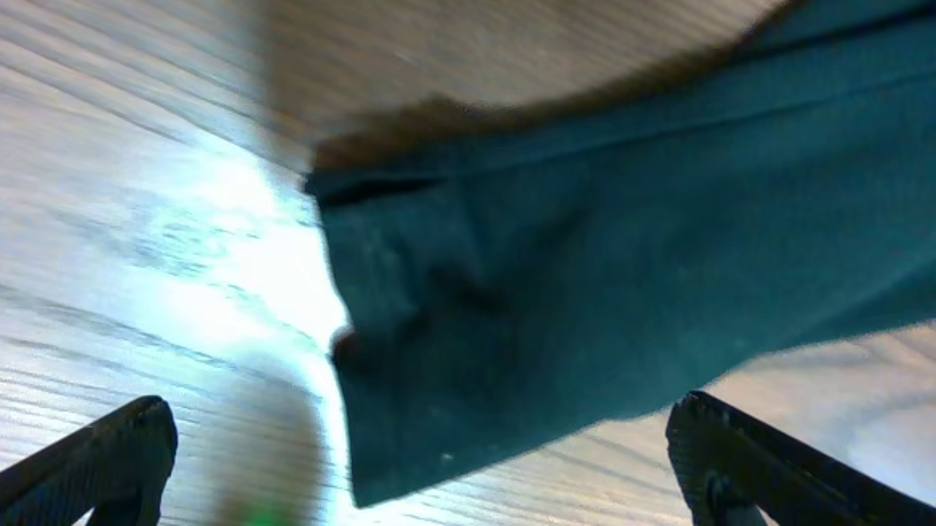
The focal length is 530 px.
Q: How far should the end effector advance along its axis to be level with the black garment at <583, 258>? Answer in cm. Just the number.
A: 9.1
Q: Exercise: find the lateral displacement from the fingertips to the black garment at <583, 258>. Answer in cm. Just the number. Use signs: + is left.
A: -5.7
